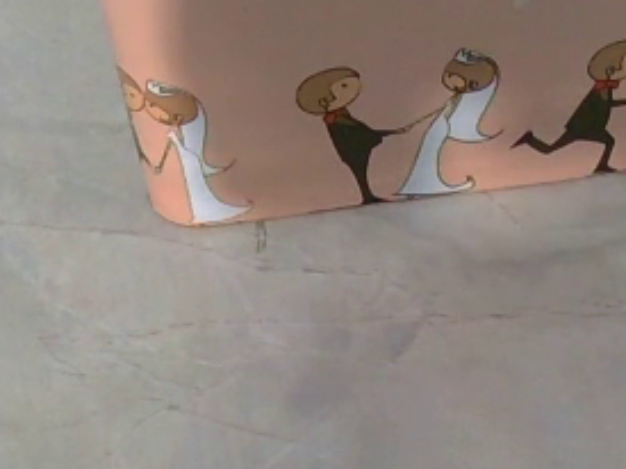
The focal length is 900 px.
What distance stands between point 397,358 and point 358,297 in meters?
0.017

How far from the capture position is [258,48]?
0.168m

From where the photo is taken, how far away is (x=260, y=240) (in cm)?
19.8

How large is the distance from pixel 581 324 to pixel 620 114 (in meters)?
0.047

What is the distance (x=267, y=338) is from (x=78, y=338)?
0.038m

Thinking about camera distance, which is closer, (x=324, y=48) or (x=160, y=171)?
(x=324, y=48)

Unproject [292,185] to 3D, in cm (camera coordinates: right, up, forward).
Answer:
(-0.4, 1.0, 19.5)

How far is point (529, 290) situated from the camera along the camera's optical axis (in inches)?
7.29

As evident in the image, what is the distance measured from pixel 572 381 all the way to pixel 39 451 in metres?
0.101

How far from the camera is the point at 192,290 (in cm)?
18.9

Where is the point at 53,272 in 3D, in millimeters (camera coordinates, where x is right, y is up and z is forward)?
(-55, -8, 194)

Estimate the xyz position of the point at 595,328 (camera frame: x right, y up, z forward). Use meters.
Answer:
(0.057, -0.019, 0.178)

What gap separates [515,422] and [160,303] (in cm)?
7.6

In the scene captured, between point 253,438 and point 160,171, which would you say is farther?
point 160,171

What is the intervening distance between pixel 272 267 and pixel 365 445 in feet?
0.156

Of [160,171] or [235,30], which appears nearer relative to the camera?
[235,30]

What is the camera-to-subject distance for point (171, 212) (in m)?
0.200

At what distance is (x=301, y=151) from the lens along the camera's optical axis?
0.618 ft

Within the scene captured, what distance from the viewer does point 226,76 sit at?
17.2 centimetres

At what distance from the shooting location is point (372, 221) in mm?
201

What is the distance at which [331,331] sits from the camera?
18.0cm
